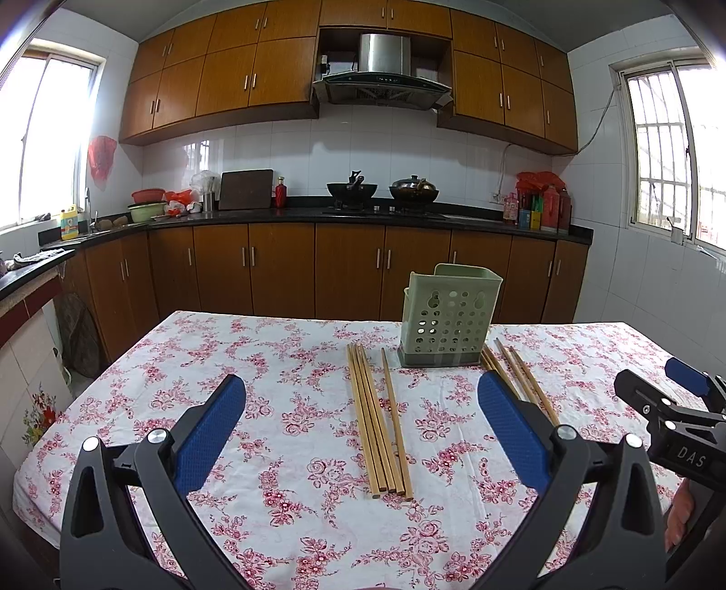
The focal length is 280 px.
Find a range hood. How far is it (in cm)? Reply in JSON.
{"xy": [384, 81], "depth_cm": 131.2}
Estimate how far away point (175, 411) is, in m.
0.26
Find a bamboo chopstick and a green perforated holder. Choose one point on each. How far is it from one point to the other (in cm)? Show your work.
Bamboo chopstick: pixel (351, 367), depth ≈ 39.1 cm
Green perforated holder: pixel (449, 304), depth ≈ 36.8 cm
Difference across the image ≈ 16.2 cm
Depth difference = 39.1 - 36.8 = 2.3 cm
Distance = √(difference across the image² + depth difference²) = √(16.2² + 2.3²) = 16.4 cm
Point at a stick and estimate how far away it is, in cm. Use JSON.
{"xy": [407, 492], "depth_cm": 19.8}
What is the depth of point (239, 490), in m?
0.18
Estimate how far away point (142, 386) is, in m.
0.28
